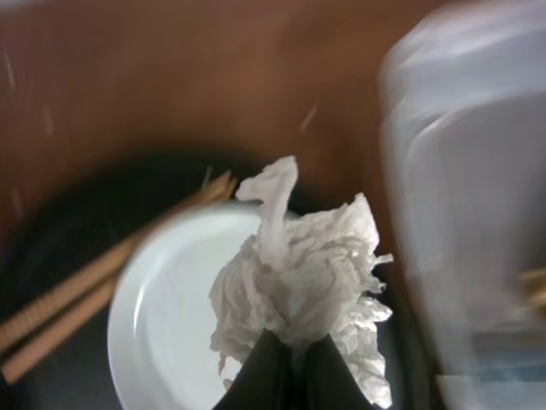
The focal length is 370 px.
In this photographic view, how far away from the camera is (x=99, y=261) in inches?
11.45

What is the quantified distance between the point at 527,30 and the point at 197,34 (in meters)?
0.238

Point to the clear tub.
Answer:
(503, 149)

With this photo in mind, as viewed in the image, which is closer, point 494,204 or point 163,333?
point 494,204

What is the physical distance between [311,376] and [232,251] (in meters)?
0.204

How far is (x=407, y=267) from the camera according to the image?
0.245m

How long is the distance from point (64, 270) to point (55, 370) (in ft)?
0.253

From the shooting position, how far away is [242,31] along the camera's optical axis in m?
0.283

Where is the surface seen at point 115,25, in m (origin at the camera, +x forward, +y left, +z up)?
(0.305, 0.127, 0.146)

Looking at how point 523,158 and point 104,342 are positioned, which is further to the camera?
point 104,342

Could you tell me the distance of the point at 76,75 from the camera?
0.309 m

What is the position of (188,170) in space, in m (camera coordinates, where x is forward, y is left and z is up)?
(0.283, 0.063, 0.026)

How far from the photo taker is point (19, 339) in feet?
0.986

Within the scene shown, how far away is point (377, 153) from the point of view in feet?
0.840

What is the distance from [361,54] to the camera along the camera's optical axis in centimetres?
26.3

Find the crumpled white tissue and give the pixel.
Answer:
(298, 268)

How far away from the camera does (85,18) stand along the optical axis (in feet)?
1.021

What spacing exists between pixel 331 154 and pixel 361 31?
0.093 m

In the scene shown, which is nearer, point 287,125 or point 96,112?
point 287,125
